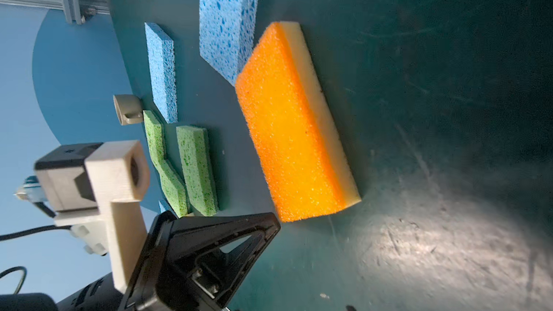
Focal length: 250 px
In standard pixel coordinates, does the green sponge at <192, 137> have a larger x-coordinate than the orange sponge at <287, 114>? no
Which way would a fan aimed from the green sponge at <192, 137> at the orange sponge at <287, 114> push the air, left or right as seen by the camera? right
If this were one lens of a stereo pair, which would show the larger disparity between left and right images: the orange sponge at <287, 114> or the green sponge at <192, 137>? the orange sponge
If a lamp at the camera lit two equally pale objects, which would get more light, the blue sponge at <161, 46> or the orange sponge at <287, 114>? the orange sponge
